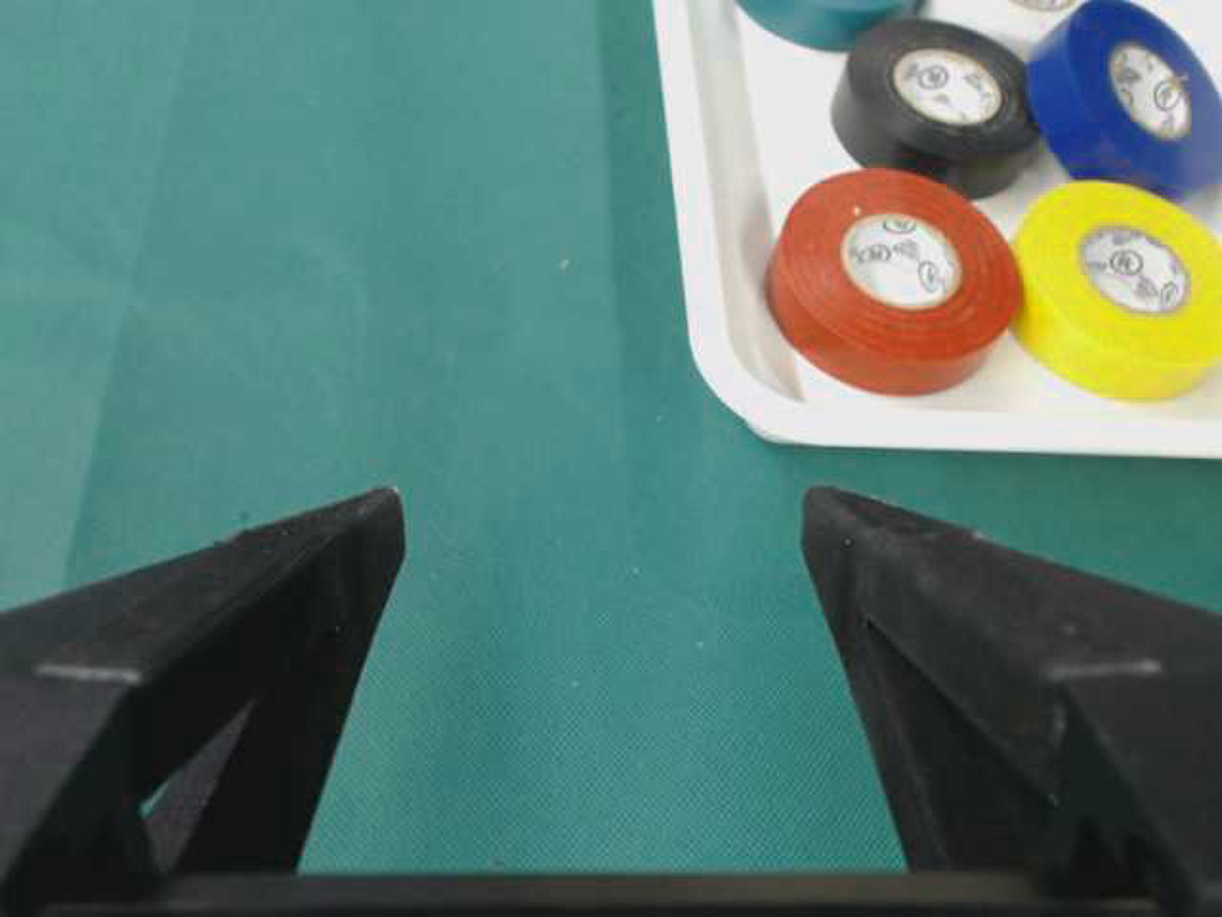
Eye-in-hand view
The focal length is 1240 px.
the red roll seen at [898, 281] / the blue roll seen at [1127, 106] distance: 0.116 metres.
estimated width of the red roll seen at [898, 281]: 0.070 metres.
